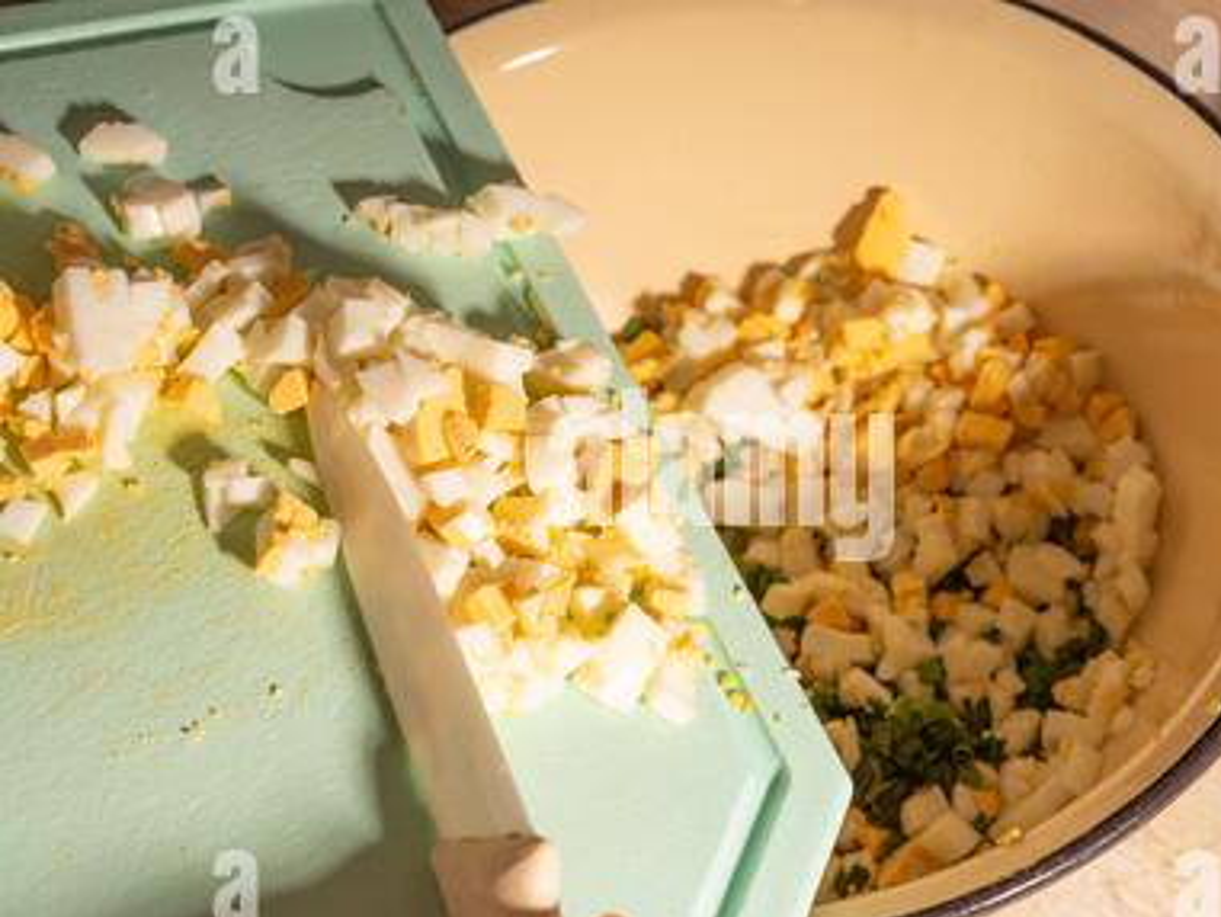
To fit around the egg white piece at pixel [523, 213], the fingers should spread 1.1 cm.
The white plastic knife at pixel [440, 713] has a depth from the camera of 56.0 cm.
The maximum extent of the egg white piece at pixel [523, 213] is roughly 2.8 cm.
